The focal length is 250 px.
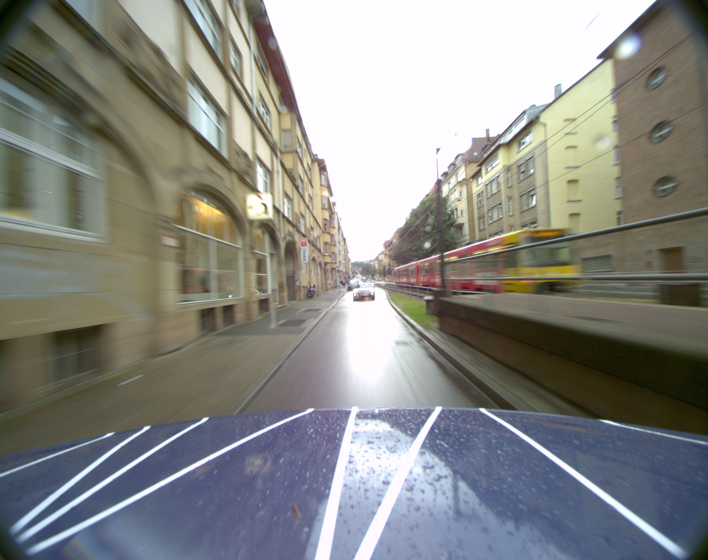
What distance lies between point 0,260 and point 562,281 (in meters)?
14.5

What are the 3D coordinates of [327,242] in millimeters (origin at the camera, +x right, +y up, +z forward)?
(-3848, 5532, 34267)

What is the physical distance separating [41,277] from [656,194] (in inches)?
1042

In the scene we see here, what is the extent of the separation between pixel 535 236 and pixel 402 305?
23.2 ft

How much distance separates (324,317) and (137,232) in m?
7.26

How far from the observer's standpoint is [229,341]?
6.83m

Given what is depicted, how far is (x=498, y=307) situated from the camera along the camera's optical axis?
5372mm

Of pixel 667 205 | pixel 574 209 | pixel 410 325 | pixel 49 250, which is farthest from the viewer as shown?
pixel 574 209

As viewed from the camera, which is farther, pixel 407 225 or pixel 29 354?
pixel 407 225

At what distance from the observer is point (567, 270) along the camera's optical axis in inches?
395

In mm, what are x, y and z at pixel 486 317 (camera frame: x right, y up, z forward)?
(2213, -589, 4183)

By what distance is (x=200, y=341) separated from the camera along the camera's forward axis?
22.3 feet

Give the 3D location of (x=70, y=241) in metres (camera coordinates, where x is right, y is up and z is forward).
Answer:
(-4.46, 0.64, 3.88)

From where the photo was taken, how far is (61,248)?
12.3ft

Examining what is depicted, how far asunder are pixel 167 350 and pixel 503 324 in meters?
6.42

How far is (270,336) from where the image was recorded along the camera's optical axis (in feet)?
24.1

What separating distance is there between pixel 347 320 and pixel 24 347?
326 inches

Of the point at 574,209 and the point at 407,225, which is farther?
the point at 407,225

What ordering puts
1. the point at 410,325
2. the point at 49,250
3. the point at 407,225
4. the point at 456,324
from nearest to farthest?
the point at 49,250 < the point at 456,324 < the point at 410,325 < the point at 407,225

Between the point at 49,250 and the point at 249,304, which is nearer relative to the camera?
the point at 49,250

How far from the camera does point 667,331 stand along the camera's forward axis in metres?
2.79

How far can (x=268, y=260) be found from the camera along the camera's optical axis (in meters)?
12.6

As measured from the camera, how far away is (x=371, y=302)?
17558 mm
